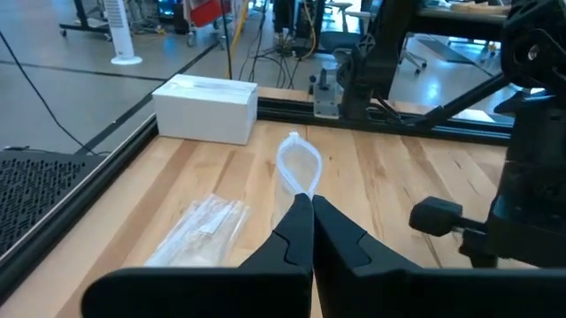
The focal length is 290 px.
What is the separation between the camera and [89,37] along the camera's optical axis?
374.8 cm

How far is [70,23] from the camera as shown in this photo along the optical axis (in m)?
3.852

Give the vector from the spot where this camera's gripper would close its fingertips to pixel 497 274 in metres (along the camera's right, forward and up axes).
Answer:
(0.016, -0.074, 0.005)

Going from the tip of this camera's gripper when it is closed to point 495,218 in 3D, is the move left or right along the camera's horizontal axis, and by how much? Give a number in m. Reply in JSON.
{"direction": "right", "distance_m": 0.148}

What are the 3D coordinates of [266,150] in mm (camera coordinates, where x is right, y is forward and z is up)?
(-33, 497, 19)

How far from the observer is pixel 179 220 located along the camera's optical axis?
0.350 m

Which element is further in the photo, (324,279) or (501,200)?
(501,200)

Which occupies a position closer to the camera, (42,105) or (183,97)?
(183,97)

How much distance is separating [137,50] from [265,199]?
3767 mm

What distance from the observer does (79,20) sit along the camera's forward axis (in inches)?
145.29

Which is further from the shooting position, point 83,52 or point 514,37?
point 83,52

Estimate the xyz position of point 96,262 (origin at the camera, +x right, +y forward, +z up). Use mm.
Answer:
(-197, 296, -106)

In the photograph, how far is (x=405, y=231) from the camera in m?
0.367

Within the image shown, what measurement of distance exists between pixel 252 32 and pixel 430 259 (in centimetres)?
386.0

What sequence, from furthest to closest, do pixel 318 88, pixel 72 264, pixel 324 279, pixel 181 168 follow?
pixel 318 88 > pixel 181 168 > pixel 72 264 > pixel 324 279

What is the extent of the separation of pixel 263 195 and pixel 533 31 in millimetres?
322

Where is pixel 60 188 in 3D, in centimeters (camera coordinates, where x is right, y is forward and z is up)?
(-46.7, 58.9, -5.6)

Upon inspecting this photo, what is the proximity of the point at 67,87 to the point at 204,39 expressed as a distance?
187.7 centimetres

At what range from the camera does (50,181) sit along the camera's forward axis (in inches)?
23.80

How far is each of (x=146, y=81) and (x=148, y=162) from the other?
259.1cm

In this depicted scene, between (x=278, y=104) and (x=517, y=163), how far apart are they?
46.6 cm

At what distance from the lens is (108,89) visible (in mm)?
2451

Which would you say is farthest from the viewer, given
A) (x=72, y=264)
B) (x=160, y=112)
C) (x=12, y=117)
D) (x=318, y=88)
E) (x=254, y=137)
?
(x=12, y=117)

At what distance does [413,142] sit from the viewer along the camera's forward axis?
0.563 m

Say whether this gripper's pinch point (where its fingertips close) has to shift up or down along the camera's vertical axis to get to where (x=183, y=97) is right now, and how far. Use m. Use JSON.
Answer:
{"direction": "up", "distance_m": 0.123}

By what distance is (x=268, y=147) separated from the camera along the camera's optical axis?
20.02 inches

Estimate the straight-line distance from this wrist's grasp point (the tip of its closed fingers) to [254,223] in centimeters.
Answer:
26.2
